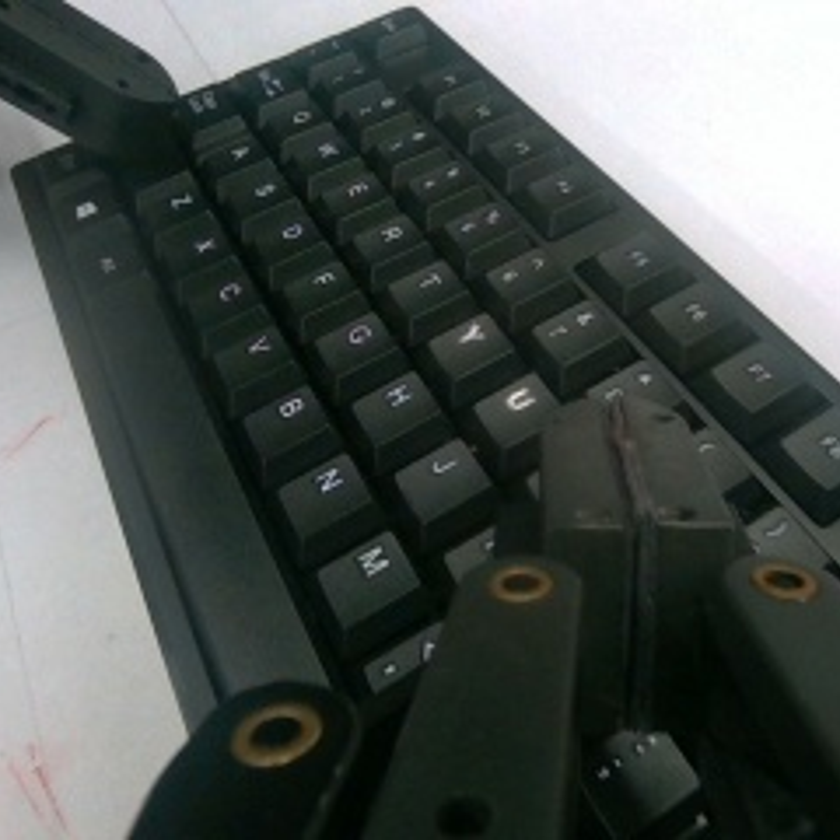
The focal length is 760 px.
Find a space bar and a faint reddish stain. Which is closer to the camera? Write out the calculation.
Space bar: pixel (257, 652), depth ≈ 12.1 cm
Faint reddish stain: pixel (47, 421), depth ≈ 17.2 cm
Compare the depths: 12.1 < 17.2
Closer to the camera: space bar
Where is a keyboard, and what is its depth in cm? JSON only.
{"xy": [344, 299], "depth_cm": 16.1}
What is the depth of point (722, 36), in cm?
24.8
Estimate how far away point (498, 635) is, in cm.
6.4
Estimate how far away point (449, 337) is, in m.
0.152
